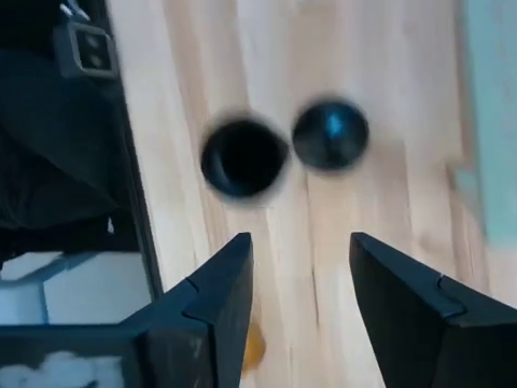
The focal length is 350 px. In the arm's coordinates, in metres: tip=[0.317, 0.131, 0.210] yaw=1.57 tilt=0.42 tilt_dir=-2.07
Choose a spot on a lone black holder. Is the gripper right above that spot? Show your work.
Lone black holder: pixel (331, 136)
Spot straight below the gripper: (378, 177)
Offset right in the image ≈ -0.038 m
Offset up in the image ≈ 0.035 m
Image right, in the arm's axes = (cos(yaw), sin(yaw)) = (cos(1.57), sin(1.57)) = (0.001, 1.000)
Image up, in the arm's axes = (-sin(yaw), cos(yaw)) = (-1.000, 0.001)
Move = offset right × image right + offset up × image up = -0.038 × (0.001, 1.000) + 0.035 × (-1.000, 0.001) = (-0.035, -0.038) m
Goal = tip + move = (0.317, 0.131) + (-0.035, -0.038) = (0.282, 0.093) m
Distance to move = √((-0.035)² + (-0.038)²) = 0.052 m
Lined up (within 0.02 m)? 0.052 ≥ 0.02, so no
